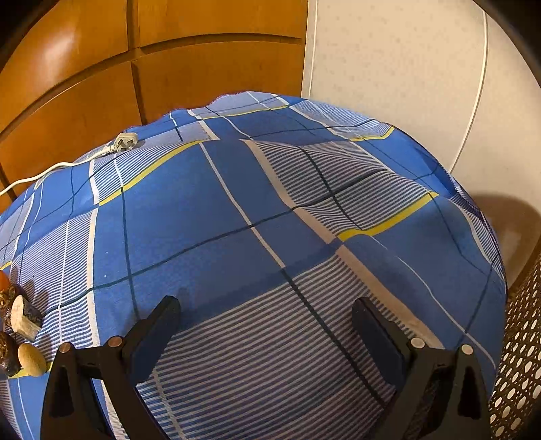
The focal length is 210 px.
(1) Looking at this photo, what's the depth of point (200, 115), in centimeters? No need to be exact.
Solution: 31 cm
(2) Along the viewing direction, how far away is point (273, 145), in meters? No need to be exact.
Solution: 0.18 m
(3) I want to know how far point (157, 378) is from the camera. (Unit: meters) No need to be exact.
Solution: 0.08 m
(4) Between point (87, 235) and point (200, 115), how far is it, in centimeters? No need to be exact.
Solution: 28 cm
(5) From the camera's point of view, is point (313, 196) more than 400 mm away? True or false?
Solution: false
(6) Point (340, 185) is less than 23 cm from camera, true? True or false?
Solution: true
